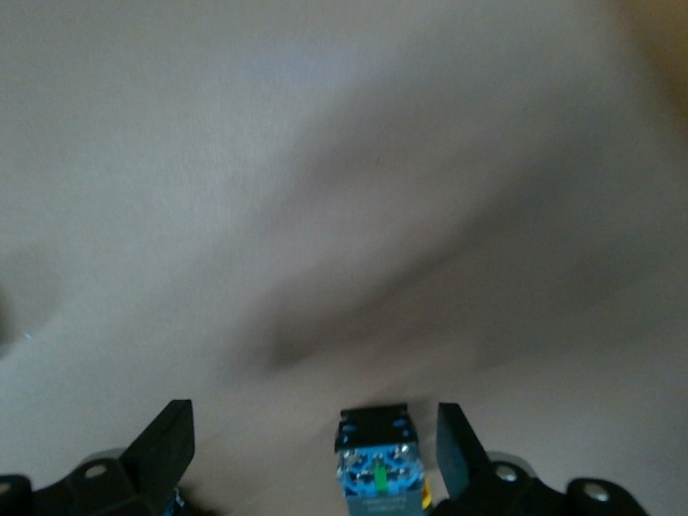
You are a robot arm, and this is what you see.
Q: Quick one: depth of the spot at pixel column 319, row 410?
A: 19.7 cm
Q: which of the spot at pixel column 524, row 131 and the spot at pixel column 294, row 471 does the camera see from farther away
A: the spot at pixel column 294, row 471
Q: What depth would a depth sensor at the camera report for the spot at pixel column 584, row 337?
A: 18.4 cm
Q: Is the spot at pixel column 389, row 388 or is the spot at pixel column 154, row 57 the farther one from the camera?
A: the spot at pixel column 389, row 388
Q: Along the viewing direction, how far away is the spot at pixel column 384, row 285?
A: 18.1 cm
